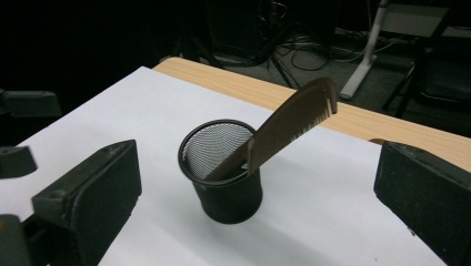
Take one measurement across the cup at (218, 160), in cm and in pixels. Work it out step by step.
Real size ~ 12.5 cm
Endpoints: (213, 120), (226, 222)
Apparent size = sqrt((226 - 213)**2 + (222 - 120)**2) = 103 px
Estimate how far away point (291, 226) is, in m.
0.286
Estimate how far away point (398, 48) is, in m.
1.642
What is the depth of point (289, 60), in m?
1.701
